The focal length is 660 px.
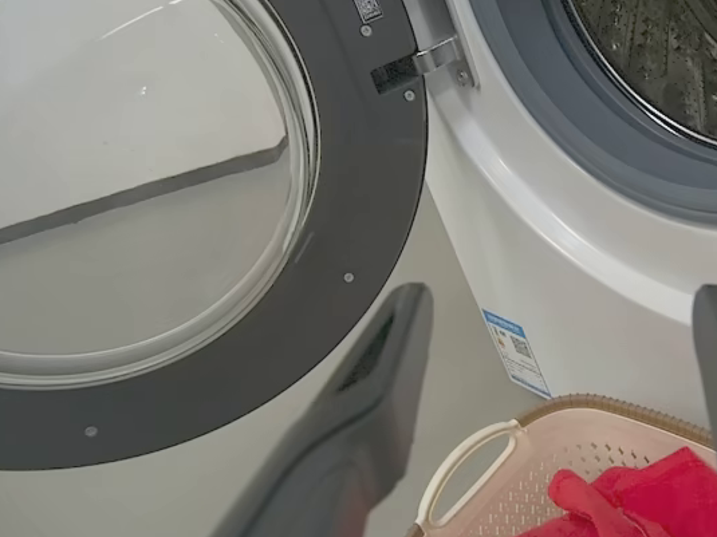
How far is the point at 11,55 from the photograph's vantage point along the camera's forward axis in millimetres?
391

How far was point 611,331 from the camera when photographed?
48.5 centimetres

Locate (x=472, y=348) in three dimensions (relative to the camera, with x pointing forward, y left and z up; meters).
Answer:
(0.804, -0.137, -0.099)

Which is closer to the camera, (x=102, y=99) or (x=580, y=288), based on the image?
(x=102, y=99)

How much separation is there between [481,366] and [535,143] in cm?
38.1

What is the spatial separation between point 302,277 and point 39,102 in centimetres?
18.5

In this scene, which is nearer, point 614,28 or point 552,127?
point 552,127

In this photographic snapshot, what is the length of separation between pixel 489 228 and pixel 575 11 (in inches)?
7.59

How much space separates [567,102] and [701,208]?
4.58 inches

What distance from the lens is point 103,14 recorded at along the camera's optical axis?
393 millimetres

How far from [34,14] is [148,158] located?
0.317ft

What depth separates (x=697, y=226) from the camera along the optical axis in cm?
37.5

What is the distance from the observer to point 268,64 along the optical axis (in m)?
0.418

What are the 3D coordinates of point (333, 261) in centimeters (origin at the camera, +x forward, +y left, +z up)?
(48.8, 1.6, 0.5)

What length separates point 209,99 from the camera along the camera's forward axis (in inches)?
16.72

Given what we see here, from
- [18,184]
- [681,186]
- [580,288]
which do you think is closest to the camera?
[681,186]

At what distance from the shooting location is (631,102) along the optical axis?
1.411 feet

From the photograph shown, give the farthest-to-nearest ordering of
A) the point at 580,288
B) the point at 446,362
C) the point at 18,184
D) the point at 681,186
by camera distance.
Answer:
the point at 446,362, the point at 580,288, the point at 18,184, the point at 681,186

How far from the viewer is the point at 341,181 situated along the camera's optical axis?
0.466 meters

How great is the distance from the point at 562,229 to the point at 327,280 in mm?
174

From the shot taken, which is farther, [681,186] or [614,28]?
[614,28]

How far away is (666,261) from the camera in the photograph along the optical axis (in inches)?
16.18

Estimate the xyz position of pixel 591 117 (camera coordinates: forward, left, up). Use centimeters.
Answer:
(41.5, -15.4, 10.1)
